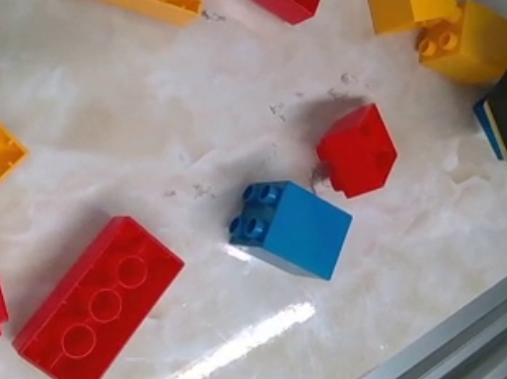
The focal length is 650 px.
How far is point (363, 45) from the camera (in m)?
0.35
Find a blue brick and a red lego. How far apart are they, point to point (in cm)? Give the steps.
Blue brick: at (286, 225), depth ≈ 27.7 cm
Red lego: at (122, 274), depth ≈ 25.2 cm
Difference in the image plane ≈ 6.7 cm
Depth difference = 27.7 - 25.2 = 2.5 cm
Total distance = √(difference in the image plane² + depth difference²) = √(6.7² + 2.5²) = 7.2 cm
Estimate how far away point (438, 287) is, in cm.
35.9
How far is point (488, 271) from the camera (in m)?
0.38
